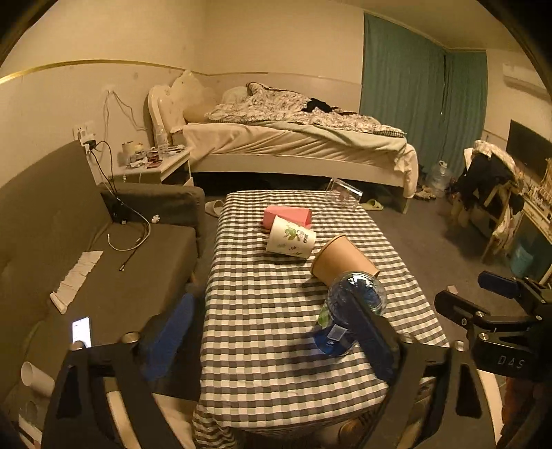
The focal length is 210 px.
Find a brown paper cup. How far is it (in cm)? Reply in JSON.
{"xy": [340, 256], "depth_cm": 30.7}
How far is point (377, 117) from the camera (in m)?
2.463
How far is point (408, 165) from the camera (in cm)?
134.9
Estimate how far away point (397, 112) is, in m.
2.366
